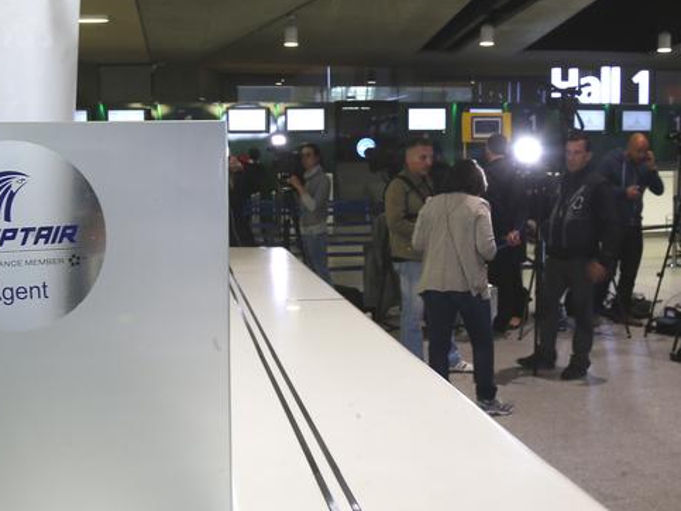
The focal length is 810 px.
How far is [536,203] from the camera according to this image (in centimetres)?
578

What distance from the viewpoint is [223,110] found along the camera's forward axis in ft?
27.9

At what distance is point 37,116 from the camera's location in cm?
137

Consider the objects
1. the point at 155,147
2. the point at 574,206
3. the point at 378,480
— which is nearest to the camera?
the point at 155,147

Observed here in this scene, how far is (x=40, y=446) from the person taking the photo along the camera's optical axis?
790 mm

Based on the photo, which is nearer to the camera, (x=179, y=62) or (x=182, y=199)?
(x=182, y=199)

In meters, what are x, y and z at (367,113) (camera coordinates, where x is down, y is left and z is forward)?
(-1.56, -0.29, 8.89)

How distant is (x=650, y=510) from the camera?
9.49ft

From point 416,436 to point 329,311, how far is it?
4.13 ft

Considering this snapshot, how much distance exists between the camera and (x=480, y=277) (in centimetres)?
387

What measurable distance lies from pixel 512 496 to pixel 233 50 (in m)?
11.0

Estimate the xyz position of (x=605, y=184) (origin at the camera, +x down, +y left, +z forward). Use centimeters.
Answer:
(-40, -149, 460)

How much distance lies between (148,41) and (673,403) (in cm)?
789

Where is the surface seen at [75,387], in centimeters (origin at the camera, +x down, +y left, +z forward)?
(13, 26, 78)

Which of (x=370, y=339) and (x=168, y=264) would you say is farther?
(x=370, y=339)

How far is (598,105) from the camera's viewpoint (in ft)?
33.2

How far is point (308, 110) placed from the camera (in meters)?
8.70

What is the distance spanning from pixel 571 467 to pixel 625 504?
1.36 feet

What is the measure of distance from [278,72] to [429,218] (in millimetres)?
10149

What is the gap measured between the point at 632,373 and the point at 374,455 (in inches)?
163

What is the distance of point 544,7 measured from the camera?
973cm

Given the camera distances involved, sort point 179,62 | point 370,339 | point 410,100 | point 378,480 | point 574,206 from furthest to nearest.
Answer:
1. point 179,62
2. point 410,100
3. point 574,206
4. point 370,339
5. point 378,480

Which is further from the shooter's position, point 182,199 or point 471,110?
point 471,110
